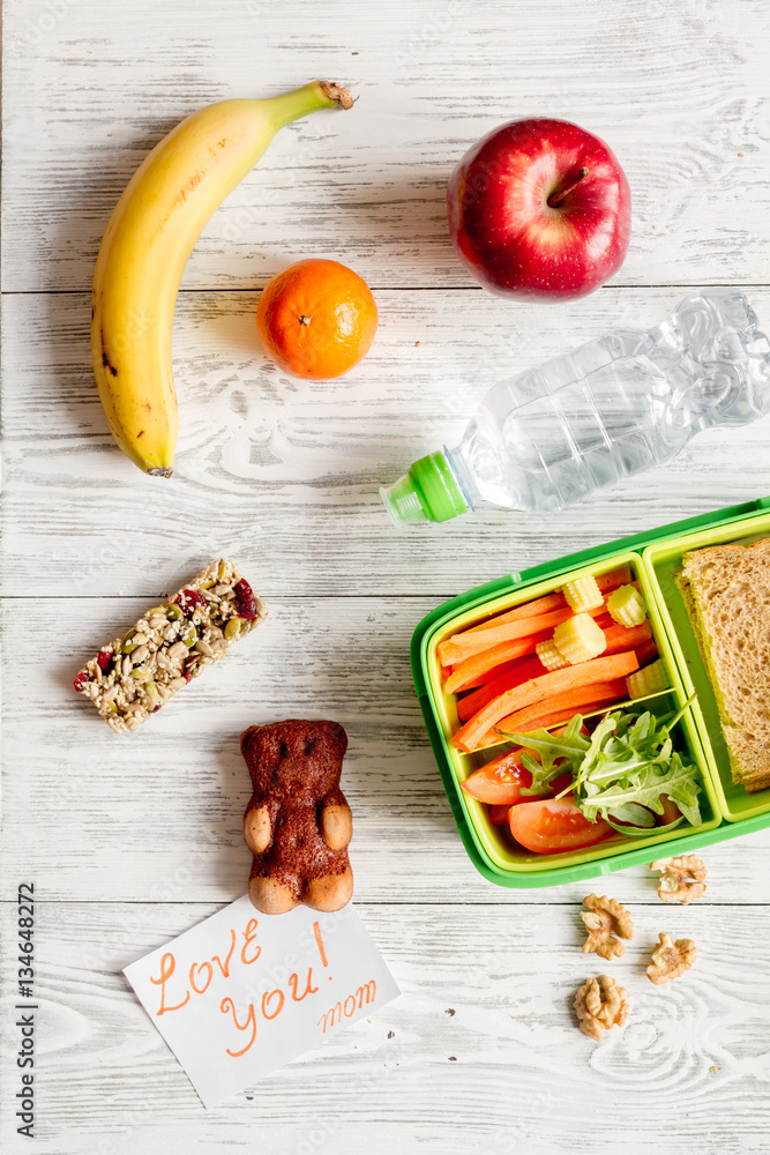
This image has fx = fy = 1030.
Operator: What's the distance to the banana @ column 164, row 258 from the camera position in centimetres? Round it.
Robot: 43
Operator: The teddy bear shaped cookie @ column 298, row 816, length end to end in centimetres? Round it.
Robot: 8
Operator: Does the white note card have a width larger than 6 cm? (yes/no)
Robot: Yes.
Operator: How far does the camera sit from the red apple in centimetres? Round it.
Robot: 41
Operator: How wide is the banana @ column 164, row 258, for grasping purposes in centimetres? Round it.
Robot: 4
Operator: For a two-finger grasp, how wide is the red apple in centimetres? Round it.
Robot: 7
